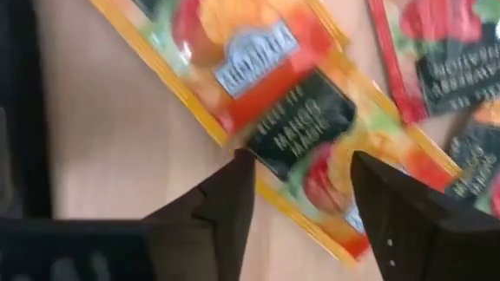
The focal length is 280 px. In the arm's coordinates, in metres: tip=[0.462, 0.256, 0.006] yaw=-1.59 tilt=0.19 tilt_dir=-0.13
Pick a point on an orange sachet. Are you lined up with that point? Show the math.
Orange sachet: pixel (330, 156)
Spot straight below the gripper: (302, 167)
Gap right in the image ≈ 0.011 m
Gap up in the image ≈ 0.004 m
Image right, in the arm's axes = (cos(yaw), sin(yaw)) = (cos(-1.59), sin(-1.59)) = (-0.019, -1.000)
Image up, in the arm's axes = (-sin(yaw), cos(yaw)) = (1.000, -0.019)
Move = gap right × image right + gap up × image up = 0.011 × (-0.019, -1.000) + 0.004 × (1.000, -0.019) = (0.004, -0.011) m
Target = tip + move = (0.462, 0.256) + (0.004, -0.011) = (0.466, 0.245) m
Distance to move = √(0.004² + (-0.011)²) = 0.012 m
Lined up (within 0.02 m)? 0.012 < 0.02, so yes
